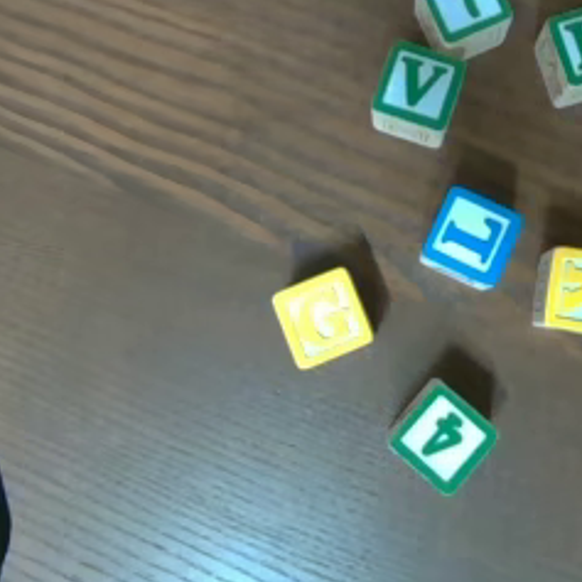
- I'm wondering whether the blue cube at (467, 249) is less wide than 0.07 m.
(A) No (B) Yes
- (B) Yes
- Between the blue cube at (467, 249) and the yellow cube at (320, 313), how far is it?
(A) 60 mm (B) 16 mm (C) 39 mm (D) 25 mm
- (A) 60 mm
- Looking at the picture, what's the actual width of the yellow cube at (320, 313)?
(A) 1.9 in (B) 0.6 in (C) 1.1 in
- (C) 1.1 in
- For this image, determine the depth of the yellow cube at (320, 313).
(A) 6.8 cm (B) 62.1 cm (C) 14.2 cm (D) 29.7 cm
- (D) 29.7 cm
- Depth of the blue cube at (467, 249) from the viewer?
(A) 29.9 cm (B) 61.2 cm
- (A) 29.9 cm
